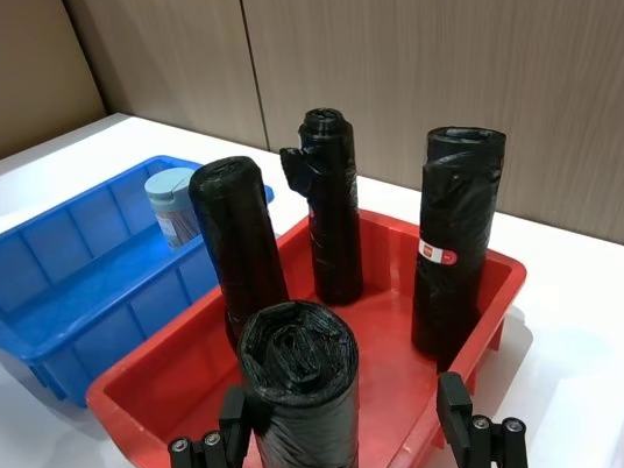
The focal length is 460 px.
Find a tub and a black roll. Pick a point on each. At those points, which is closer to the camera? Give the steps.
Tub: at (171, 200), depth: about 41.9 cm
Black roll: at (299, 376), depth: about 15.2 cm
Comparison: 15.2 < 41.9
Answer: black roll
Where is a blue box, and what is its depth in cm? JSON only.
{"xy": [45, 306], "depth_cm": 42.5}
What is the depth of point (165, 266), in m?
0.350
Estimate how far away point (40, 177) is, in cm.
65.8
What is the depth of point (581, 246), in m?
0.440
